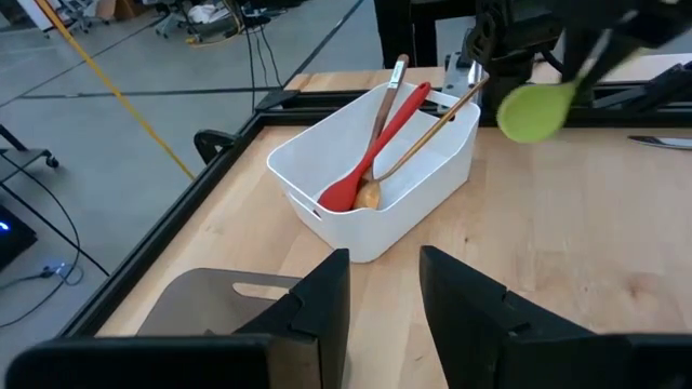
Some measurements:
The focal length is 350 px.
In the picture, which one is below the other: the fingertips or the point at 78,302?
The point at 78,302
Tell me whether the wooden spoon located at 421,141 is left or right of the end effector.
Right
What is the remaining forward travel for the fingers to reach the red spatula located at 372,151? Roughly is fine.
27cm
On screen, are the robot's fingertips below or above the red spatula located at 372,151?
Below
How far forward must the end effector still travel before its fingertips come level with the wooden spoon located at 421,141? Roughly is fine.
25cm
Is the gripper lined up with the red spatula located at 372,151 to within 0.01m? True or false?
False
